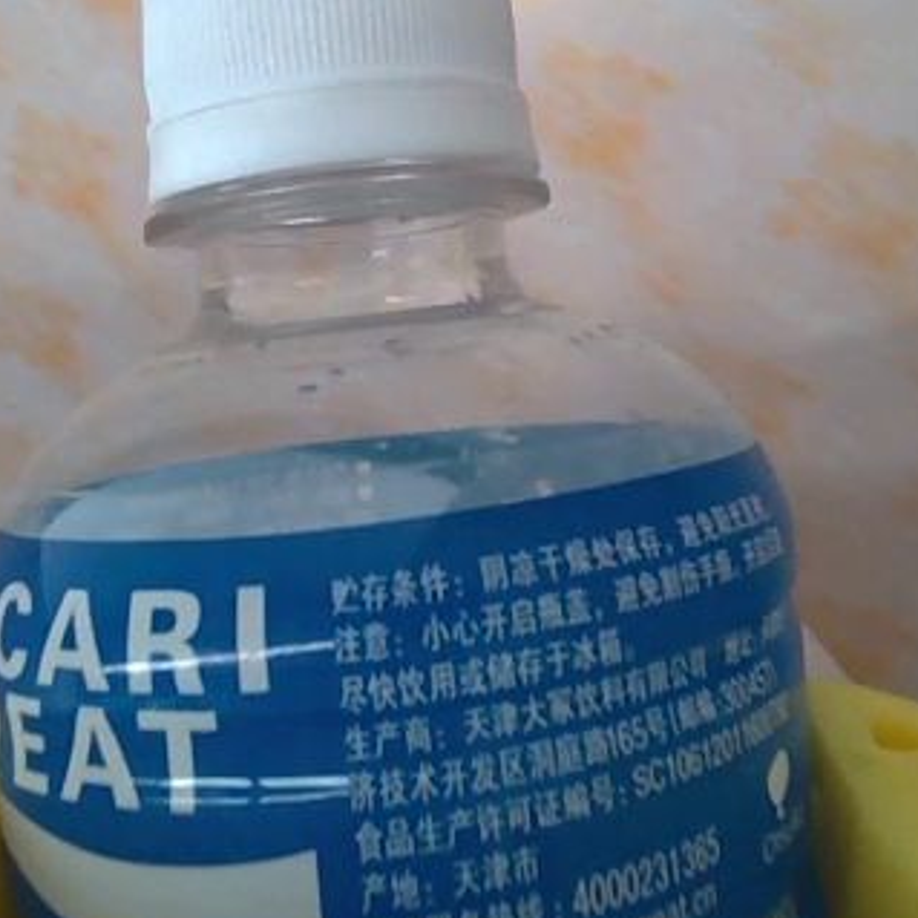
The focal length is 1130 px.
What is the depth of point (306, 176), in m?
0.08
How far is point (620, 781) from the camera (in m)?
0.06
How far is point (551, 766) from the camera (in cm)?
6.0
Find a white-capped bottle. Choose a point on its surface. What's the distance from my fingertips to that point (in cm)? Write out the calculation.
Where the fingertips would meet: at (448, 730), depth ≈ 9.3 cm
White-capped bottle: at (389, 646), depth ≈ 6.0 cm
Ahead = object depth - fingertip depth = 6.0 - 9.3 = -3.3 cm
Right of the fingertips ≈ -0.3 cm
Down from the fingertips ≈ -1.7 cm
Total distance = sqrt(ahead^2 + right^2 + down^2) = sqrt((-3.3)^2 + (-0.3)^2 + (-1.7)^2) = 3.7 cm
